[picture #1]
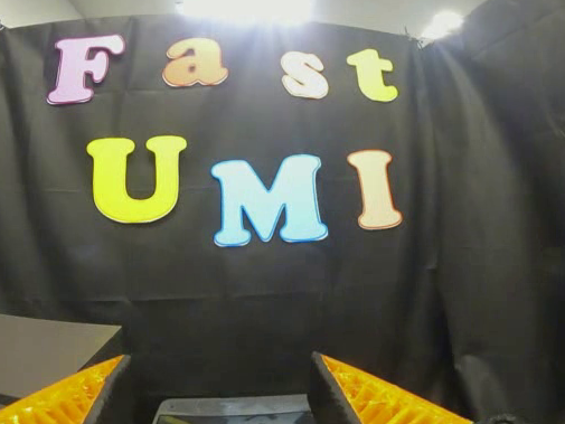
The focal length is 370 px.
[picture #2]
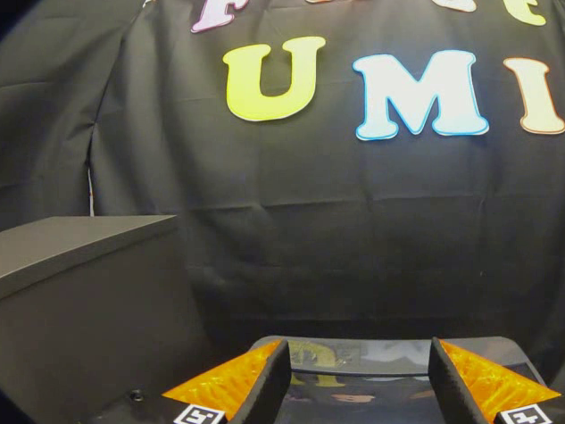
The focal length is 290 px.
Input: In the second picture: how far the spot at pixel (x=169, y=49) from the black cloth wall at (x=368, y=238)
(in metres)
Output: Approx. 1.003 m
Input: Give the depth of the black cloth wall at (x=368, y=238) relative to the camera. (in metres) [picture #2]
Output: Approx. 0.730 m
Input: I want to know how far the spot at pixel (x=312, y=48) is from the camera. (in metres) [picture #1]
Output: Approx. 1.277 m
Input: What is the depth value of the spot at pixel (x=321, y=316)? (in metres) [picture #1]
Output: Approx. 1.095 m
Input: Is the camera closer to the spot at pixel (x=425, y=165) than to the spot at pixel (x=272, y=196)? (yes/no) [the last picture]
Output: Yes
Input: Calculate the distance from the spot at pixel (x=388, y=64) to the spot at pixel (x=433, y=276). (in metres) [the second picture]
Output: Approx. 0.680 m
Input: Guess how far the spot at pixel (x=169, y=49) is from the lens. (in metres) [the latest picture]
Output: Approx. 0.831 m
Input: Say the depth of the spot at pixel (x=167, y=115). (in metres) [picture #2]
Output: Approx. 0.846 m
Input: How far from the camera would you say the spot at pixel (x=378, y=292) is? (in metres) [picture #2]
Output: Approx. 0.737 m
